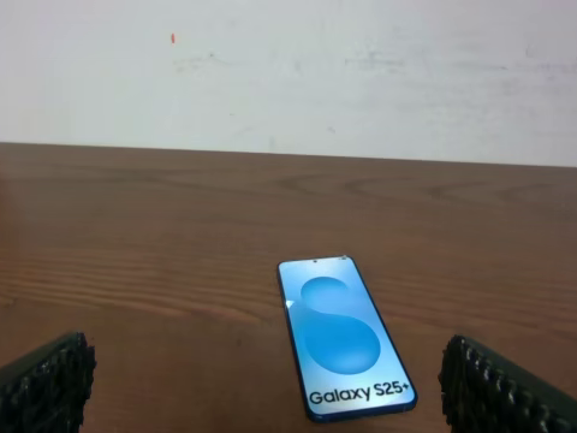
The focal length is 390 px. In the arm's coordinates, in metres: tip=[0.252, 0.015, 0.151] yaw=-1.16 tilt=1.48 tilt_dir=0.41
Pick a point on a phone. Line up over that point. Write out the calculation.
Phone: pixel (344, 337)
Where the gripper would land: below the picture
Error right in the picture ≈ 0.059 m
Error up in the picture ≈ 0.141 m
Picture right, in the arm's axes = (cos(yaw), sin(yaw)) = (cos(-1.16), sin(-1.16)) = (0.399, -0.917)
Picture up, in the arm's axes = (-sin(yaw), cos(yaw)) = (0.917, 0.399)
Move = error right * picture right + error up * picture up = 0.059 * (0.399, -0.917) + 0.141 * (0.917, 0.399) = (0.153, 0.002) m
Target = tip + move = (0.252, 0.015) + (0.153, 0.002) = (0.405, 0.017) m
Distance to move = sqrt(0.153^2 + 0.002^2) = 0.153 m
Lined up to begin with (within 0.02 m)? 0.153 >= 0.02, so no
